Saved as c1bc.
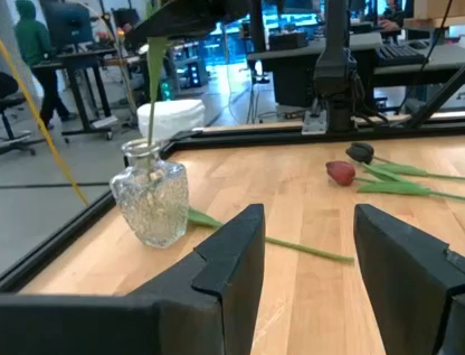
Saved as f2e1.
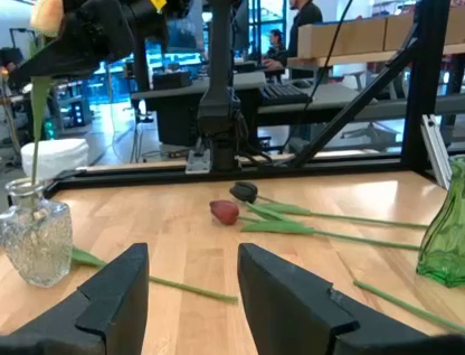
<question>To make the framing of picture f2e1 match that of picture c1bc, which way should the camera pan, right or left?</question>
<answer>Left</answer>
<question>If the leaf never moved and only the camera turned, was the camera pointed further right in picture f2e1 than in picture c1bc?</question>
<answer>Yes</answer>
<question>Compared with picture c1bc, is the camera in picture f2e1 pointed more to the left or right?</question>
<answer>Right</answer>
